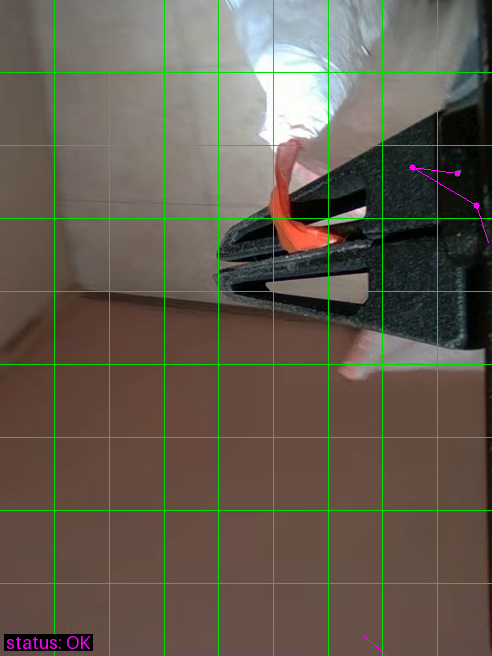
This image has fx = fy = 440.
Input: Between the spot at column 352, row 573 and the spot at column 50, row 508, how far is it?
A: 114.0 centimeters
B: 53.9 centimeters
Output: B
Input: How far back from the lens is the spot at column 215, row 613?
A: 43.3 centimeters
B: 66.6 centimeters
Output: B
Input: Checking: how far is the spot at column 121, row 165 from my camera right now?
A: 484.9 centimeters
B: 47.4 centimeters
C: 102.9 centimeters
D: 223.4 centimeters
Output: C
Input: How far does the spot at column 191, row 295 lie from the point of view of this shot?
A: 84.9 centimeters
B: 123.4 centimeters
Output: B
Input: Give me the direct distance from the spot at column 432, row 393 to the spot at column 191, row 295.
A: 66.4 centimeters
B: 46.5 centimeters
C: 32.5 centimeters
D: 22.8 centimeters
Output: A
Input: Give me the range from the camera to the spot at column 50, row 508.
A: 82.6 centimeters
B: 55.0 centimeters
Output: A
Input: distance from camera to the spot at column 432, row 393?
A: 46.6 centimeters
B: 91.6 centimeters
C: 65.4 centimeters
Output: B
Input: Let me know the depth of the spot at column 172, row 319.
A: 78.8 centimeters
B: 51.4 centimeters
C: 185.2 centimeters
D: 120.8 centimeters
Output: D
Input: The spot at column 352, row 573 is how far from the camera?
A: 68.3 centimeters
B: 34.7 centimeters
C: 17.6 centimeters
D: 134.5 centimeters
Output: A
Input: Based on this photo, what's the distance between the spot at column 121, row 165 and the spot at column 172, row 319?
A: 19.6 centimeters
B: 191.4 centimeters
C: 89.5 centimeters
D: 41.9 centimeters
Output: D
